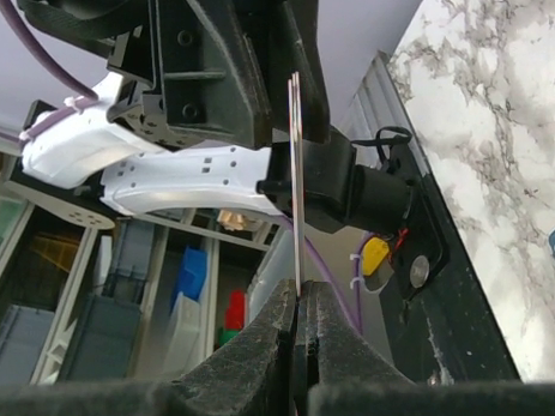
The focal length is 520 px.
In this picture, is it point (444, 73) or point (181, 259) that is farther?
point (181, 259)

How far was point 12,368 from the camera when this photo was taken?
2.138m

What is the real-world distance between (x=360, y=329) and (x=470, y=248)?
0.187 metres

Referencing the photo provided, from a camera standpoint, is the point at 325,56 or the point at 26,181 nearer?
the point at 26,181

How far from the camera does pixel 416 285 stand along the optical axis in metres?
0.459

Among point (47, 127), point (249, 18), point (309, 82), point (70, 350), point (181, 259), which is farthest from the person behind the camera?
point (181, 259)

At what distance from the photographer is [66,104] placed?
471mm

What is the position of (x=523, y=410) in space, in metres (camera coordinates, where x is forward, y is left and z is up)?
(0.031, -0.015, -0.013)

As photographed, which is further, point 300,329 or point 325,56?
point 325,56

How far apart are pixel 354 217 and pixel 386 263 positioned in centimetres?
7.4

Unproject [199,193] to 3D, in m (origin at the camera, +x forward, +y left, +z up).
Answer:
(0.495, 0.071, 0.013)

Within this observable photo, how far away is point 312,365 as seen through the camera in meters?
0.083

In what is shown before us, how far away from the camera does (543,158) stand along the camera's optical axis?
0.355m

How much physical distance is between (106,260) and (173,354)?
56.4cm

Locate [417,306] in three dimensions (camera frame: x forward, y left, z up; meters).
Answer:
(0.455, -0.127, -0.089)

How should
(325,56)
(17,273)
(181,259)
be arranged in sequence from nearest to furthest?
1. (325,56)
2. (17,273)
3. (181,259)

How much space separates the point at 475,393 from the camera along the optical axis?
0.032 meters

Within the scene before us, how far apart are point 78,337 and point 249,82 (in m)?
2.222

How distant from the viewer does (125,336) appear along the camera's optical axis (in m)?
2.225

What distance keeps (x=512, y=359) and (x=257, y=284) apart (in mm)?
724

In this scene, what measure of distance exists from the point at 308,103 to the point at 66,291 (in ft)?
7.990

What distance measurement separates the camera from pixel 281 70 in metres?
0.206

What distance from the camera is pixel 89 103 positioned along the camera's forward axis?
43.5 centimetres
